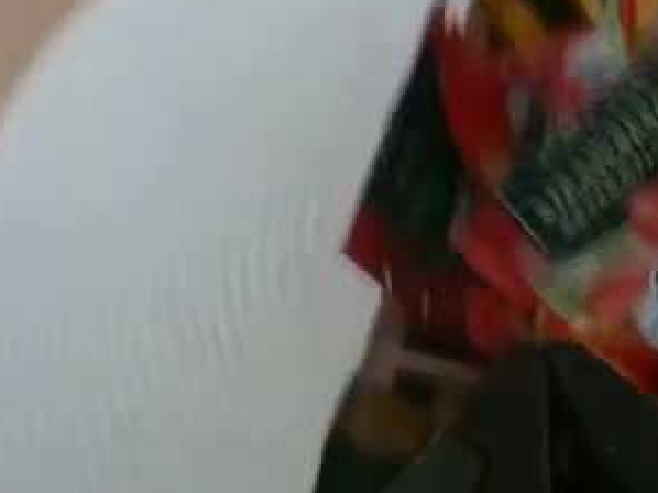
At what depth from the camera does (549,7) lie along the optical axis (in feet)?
0.517

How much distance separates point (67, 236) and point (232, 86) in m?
0.072

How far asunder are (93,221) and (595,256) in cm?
17.2

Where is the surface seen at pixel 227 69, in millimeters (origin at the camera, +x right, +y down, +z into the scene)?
(-34, -62, 258)

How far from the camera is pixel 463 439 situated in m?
0.071

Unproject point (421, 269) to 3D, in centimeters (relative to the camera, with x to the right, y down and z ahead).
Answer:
(1.8, 0.4, 13.4)

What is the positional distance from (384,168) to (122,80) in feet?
0.496

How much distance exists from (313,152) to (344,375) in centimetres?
7.5

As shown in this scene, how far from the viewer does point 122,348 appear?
8.79 inches

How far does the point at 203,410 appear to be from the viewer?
0.212 meters

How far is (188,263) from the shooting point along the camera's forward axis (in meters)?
0.231

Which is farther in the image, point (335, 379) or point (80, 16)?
point (80, 16)

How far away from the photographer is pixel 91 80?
0.264m

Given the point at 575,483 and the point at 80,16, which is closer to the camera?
the point at 575,483

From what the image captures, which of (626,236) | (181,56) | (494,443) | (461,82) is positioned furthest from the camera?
(181,56)

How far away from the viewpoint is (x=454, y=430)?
0.074 meters

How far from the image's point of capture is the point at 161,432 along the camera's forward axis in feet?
0.693
